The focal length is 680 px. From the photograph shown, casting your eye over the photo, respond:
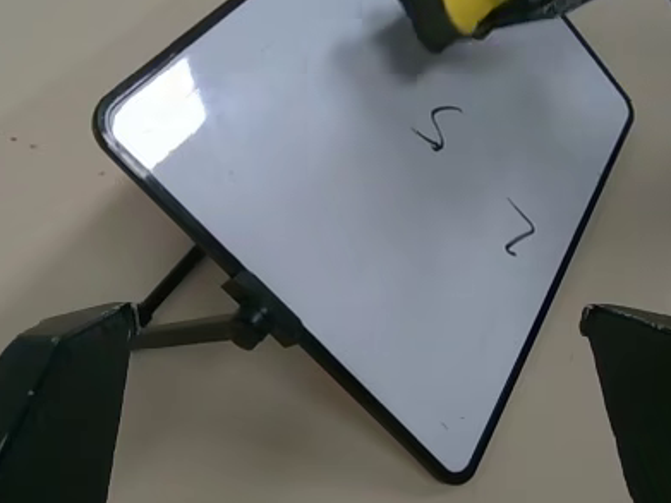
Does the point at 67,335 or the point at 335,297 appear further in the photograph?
the point at 335,297

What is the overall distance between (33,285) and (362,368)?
0.604 ft

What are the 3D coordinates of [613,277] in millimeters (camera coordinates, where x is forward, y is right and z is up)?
(329, 133, -13)

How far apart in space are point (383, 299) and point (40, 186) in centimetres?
22.7

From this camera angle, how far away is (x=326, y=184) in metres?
0.265

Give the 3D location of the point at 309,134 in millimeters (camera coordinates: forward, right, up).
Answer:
(266, -10, 45)

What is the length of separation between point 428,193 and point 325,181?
0.054 m

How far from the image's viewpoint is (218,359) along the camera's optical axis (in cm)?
30.2

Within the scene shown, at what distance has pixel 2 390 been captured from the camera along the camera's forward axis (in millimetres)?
67

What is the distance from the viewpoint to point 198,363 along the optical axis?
301mm

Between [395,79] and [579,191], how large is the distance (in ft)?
0.399

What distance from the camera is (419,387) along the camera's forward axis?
0.262 m

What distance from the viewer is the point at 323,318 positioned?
24.6 cm

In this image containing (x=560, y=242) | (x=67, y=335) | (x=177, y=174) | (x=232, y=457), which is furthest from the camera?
(x=560, y=242)

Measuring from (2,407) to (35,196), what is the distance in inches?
13.52

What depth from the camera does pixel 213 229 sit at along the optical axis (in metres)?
0.231

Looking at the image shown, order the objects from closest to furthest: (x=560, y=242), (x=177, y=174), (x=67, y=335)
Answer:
(x=67, y=335) → (x=177, y=174) → (x=560, y=242)

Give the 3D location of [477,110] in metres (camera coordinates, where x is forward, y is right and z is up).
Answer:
(0.328, 0.068, 0.067)

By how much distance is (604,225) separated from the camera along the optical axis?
1.155 feet

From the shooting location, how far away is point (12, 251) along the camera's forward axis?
1.146 feet

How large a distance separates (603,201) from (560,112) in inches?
2.07

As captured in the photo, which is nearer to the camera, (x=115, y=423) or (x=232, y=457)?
(x=115, y=423)
